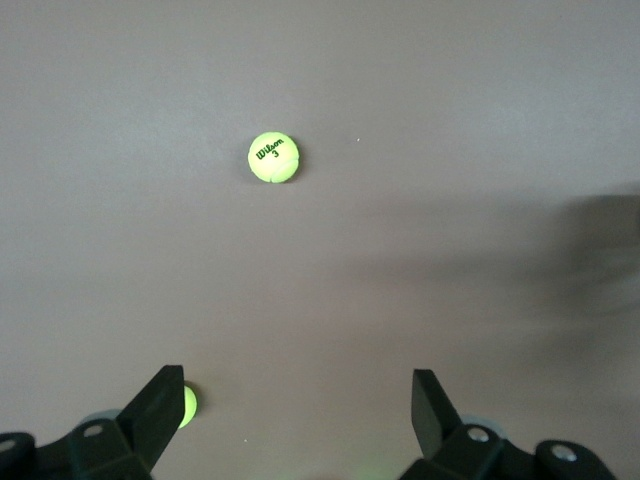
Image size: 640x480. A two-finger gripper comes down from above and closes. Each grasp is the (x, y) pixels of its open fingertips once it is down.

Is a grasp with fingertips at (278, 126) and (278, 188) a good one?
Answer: Yes

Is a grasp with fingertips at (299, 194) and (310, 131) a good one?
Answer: No

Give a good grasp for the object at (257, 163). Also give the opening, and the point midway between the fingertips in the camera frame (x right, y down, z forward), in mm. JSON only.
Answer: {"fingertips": [[269, 189], [280, 126]], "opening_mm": 87, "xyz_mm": [-67, -120, 538]}

